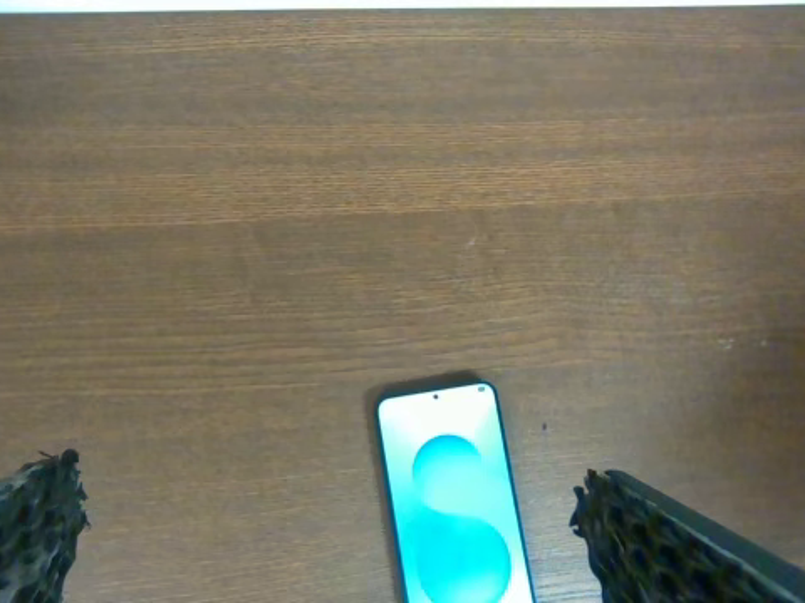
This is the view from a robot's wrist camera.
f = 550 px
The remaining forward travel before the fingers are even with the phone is 16.4 cm.
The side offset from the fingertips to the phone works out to 6.6 cm right.
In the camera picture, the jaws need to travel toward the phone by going down.
